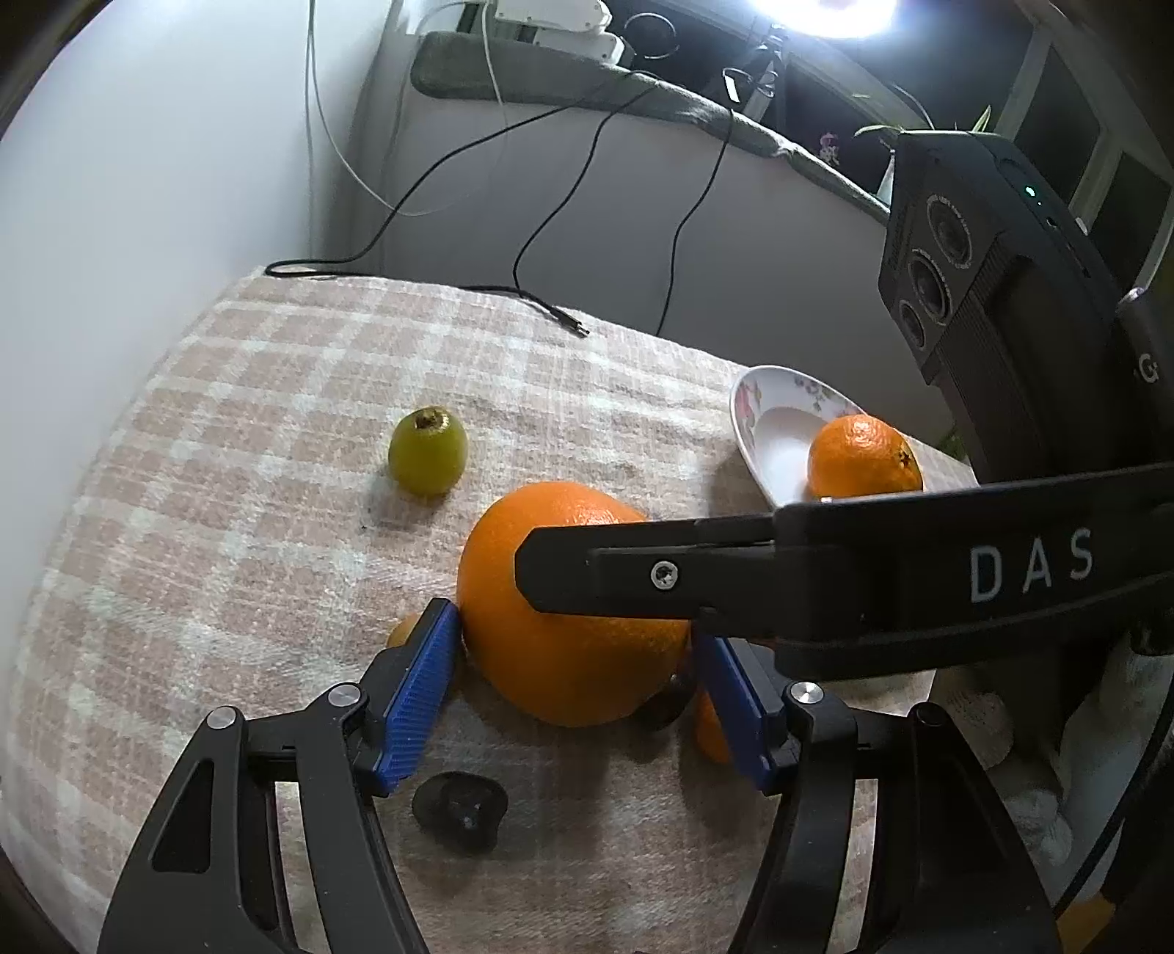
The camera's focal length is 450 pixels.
Operator: I'm trying to figure out if the flowered plate at (771,434) or the checked cloth at (221,478) is closer to the camera. Which?
Robot: The checked cloth.
Operator: I want the one farther from the camera, the mandarin at (864,459) or the green fruit at (428,461).
Robot: The mandarin.
Operator: width of the green fruit at (428,461), in centimetres?
Robot: Approximately 3.1 centimetres.
